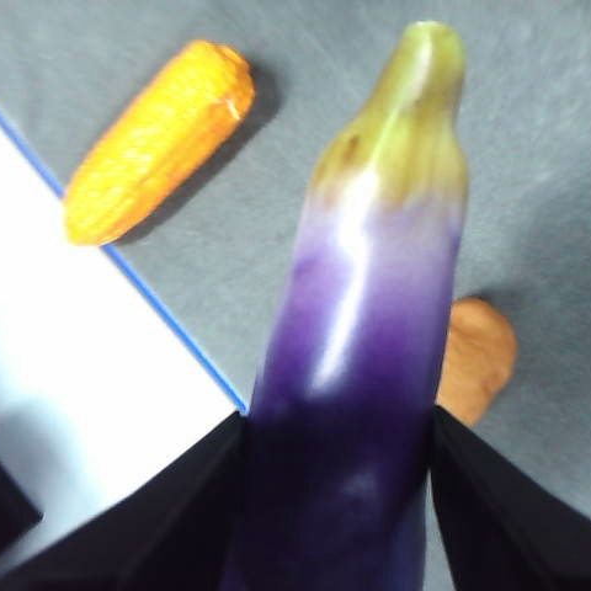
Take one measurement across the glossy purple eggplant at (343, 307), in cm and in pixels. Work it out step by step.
True size ~ 3.3 cm
Endpoints: (285, 301), (447, 320)
Apparent size = sqrt((447 - 285)**2 + (320 - 301)**2) = 163 px
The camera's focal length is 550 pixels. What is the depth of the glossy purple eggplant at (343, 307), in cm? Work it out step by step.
Depth = focal length * true size / apparent size = 550 * 3.3 / 163 = 11.1 cm
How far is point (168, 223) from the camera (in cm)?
32.7
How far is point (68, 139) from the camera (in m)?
0.331
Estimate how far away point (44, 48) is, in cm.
33.3
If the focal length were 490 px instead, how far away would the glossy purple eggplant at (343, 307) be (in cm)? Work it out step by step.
Depth = focal length * true size / apparent size = 490 * 3.3 / 163 = 9.9 cm
